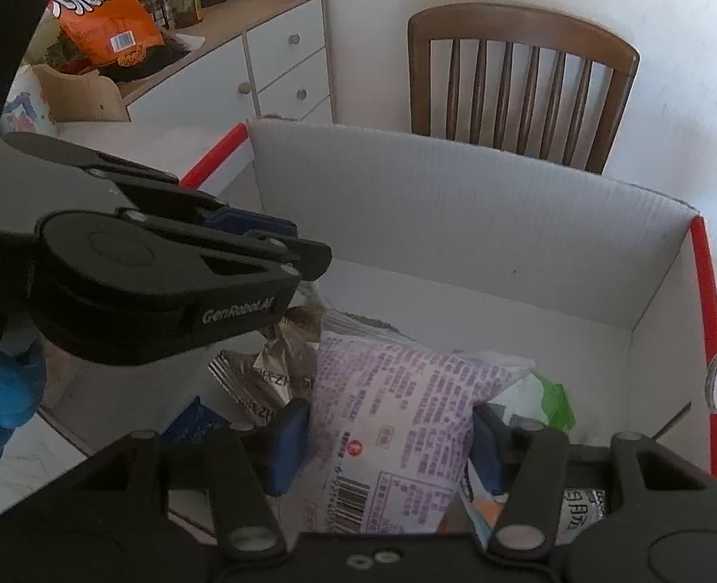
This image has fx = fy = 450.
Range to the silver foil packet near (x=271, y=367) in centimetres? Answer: 22.7 cm from the camera.
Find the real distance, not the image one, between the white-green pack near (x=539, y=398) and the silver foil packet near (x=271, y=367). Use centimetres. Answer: About 13.2 cm.
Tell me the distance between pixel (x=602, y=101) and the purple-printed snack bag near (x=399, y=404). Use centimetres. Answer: roughly 89.7 cm
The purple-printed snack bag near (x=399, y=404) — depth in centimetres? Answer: The purple-printed snack bag near (x=399, y=404) sits about 11.9 cm away.
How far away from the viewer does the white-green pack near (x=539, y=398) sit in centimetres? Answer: Depth: 19.4 cm.
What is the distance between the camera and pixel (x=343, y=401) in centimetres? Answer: About 12.4 cm from the camera.
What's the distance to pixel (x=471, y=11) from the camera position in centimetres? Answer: Looks like 70.5 cm.
